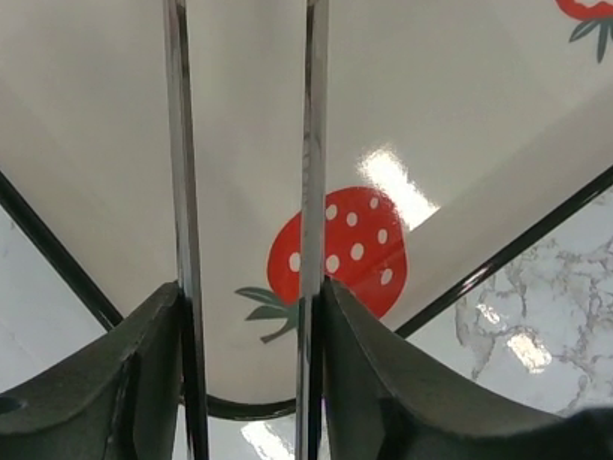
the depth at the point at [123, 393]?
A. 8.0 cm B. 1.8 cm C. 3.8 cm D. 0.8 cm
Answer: A.
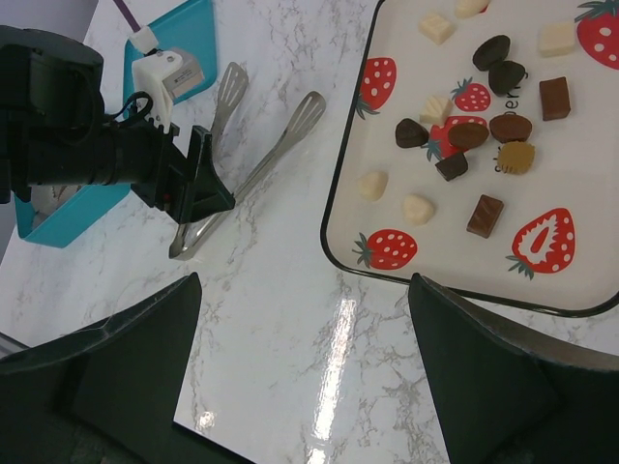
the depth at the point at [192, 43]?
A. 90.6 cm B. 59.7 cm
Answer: B.
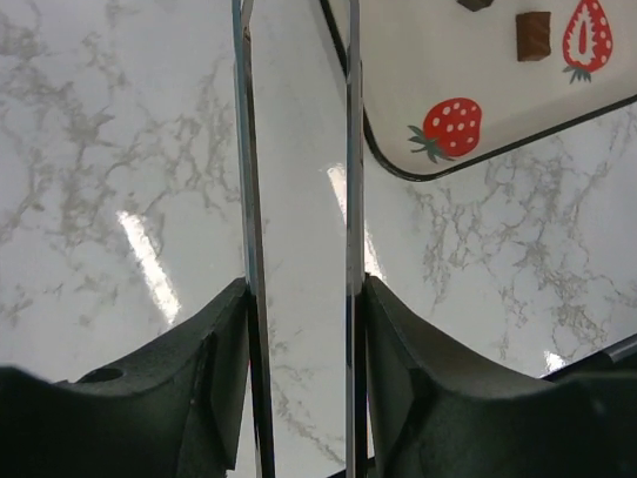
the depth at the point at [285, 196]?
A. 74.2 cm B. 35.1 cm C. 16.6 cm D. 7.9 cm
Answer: B.
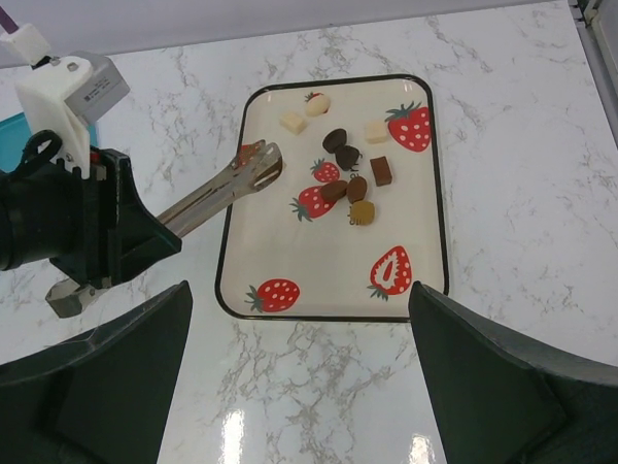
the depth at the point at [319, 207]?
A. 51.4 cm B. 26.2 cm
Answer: A.
